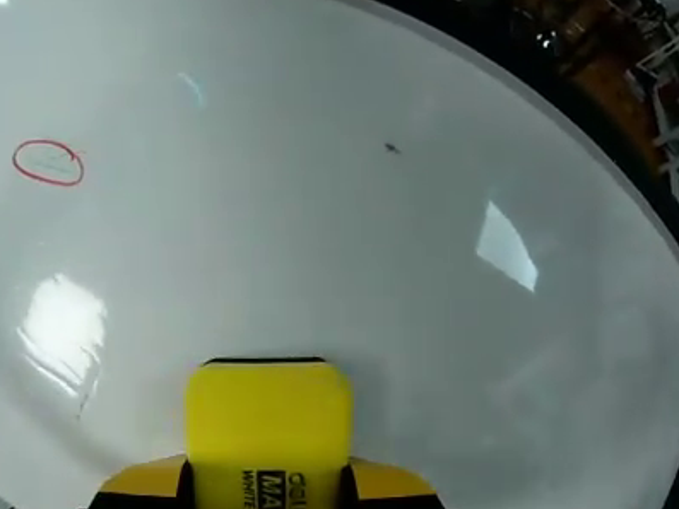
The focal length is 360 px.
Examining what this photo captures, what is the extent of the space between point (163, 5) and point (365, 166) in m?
0.145

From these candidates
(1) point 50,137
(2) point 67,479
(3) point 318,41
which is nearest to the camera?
(2) point 67,479

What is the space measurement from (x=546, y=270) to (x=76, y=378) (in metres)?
0.210

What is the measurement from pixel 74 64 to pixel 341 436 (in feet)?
0.682

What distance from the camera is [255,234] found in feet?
0.424

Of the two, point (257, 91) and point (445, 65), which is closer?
point (257, 91)

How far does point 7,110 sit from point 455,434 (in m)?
0.269

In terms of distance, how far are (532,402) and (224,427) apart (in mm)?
136

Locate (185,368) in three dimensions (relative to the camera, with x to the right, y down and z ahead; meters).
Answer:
(-0.054, 0.040, 0.114)

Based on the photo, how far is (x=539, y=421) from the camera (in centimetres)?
14.0

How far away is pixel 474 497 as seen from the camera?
0.415 feet

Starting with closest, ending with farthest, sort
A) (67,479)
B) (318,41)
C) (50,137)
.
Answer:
1. (67,479)
2. (50,137)
3. (318,41)

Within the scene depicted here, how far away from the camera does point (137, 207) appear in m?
0.122

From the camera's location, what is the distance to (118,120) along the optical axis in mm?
128

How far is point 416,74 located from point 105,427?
0.209 meters

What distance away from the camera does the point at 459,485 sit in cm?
12.6

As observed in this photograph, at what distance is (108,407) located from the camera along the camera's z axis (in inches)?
4.11

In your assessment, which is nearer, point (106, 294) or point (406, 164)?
point (106, 294)

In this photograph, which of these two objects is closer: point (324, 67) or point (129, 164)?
point (129, 164)

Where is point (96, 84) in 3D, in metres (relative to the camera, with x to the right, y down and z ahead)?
(-0.109, -0.088, 0.130)

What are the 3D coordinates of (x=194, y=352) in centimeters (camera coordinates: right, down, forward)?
(-5.1, 3.4, 11.6)

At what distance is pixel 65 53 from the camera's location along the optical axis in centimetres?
13.1

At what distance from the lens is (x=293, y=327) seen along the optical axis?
0.125 metres
